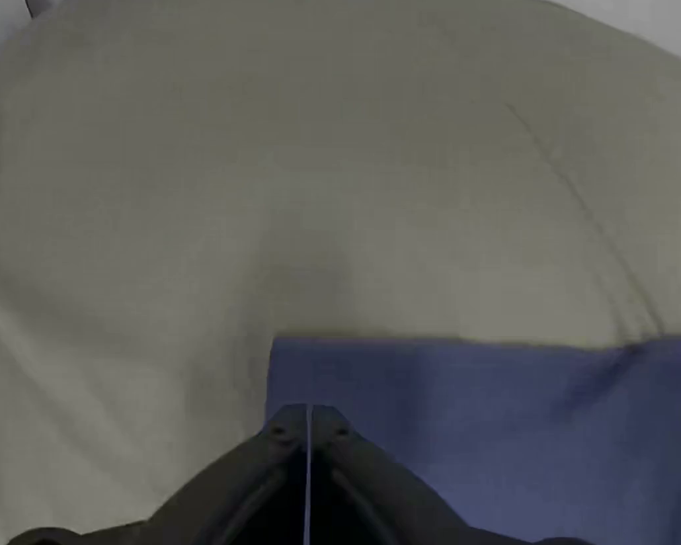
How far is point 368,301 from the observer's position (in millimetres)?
180

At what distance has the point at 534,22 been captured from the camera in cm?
48.4

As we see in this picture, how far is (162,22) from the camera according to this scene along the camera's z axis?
1.295 feet

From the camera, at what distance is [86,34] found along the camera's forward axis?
38.8cm

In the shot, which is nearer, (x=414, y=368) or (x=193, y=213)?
(x=414, y=368)

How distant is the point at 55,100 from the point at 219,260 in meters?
0.299

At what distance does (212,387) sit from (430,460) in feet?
0.320

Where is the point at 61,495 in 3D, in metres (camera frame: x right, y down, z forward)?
(-0.121, 0.102, 0.117)

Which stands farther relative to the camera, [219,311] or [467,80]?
[467,80]

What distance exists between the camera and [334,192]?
21.8 centimetres

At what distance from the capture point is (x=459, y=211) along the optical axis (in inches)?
8.50

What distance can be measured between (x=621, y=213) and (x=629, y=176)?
0.197 ft

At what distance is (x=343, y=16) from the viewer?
40.1cm

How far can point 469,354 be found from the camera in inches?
6.57

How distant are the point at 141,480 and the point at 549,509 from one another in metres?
0.178

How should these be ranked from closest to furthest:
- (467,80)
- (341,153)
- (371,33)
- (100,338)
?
(100,338) < (341,153) < (467,80) < (371,33)

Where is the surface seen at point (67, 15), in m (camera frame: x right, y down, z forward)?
(-0.510, -0.485, 0.467)

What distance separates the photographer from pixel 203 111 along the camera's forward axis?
0.263 meters

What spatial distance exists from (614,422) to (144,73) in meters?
0.457

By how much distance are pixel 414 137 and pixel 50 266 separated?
0.836 ft

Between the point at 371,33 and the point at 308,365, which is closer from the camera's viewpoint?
the point at 308,365

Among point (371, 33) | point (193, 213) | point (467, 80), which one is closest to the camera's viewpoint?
point (193, 213)

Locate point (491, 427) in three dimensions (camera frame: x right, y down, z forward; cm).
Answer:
(6.7, 6.9, 15.0)
